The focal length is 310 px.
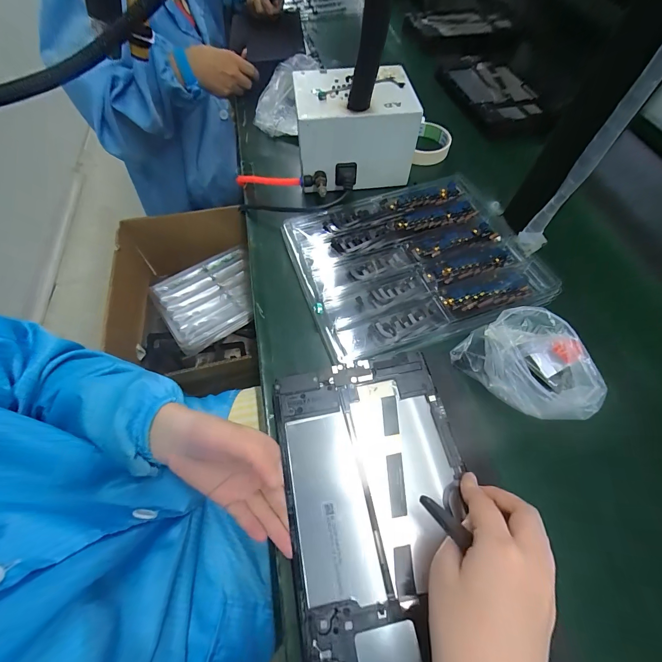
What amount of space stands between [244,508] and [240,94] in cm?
69.3

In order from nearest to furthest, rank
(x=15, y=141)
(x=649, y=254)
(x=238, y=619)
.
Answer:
(x=238, y=619)
(x=649, y=254)
(x=15, y=141)

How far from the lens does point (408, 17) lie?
74.6 cm

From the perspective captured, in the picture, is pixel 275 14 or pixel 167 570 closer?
pixel 167 570

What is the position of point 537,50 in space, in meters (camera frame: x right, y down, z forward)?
(0.568, -0.774, 0.852)

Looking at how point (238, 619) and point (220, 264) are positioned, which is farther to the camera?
point (220, 264)

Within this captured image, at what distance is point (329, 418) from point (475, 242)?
292mm

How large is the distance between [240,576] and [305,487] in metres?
0.183

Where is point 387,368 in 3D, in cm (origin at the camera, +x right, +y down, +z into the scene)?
(5.5, 3.7, 30.2)

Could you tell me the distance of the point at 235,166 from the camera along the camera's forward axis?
0.735 metres

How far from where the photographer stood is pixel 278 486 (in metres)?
0.229

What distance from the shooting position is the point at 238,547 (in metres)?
0.351

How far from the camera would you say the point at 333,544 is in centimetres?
23.7

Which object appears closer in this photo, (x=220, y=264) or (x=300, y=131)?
(x=300, y=131)

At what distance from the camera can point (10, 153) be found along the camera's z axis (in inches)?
46.05

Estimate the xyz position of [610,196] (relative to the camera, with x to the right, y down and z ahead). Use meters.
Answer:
(0.406, -0.195, 0.449)

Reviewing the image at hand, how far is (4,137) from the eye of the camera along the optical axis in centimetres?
113.9

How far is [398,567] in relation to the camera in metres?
0.229

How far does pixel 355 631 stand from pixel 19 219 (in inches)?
69.28

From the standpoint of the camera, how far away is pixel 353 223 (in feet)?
1.343

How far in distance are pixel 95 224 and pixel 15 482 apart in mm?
1586

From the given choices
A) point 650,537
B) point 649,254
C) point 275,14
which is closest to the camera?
point 650,537

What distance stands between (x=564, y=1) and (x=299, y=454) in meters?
1.257
